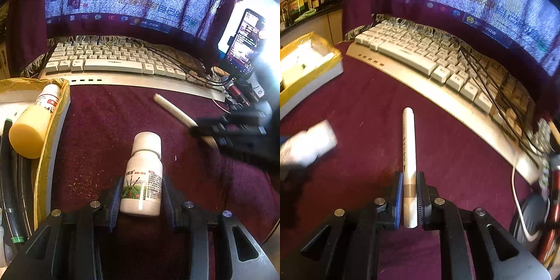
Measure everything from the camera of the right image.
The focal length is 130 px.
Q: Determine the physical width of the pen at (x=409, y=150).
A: roughly 0.012 m
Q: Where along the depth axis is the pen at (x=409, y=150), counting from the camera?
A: roughly 0.129 m
